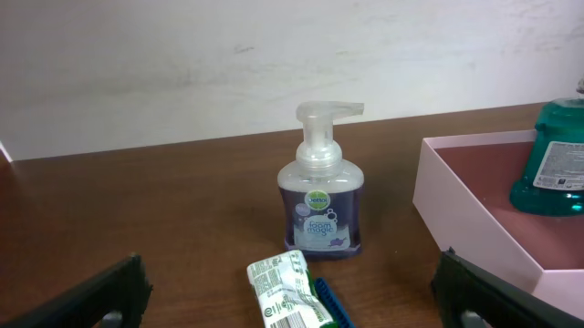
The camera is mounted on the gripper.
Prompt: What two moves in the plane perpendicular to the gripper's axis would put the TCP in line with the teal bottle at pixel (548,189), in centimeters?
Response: Right by 28.1 cm / down by 9.4 cm

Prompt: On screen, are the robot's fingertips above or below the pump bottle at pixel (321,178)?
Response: Below

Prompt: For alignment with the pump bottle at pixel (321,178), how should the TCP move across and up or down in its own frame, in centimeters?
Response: Right by 2.6 cm / down by 5.5 cm

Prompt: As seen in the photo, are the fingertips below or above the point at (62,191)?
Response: Below

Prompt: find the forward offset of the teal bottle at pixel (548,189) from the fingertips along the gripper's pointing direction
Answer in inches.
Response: 8.1 in

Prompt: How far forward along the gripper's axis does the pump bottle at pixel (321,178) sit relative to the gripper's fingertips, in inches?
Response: 6.3 in

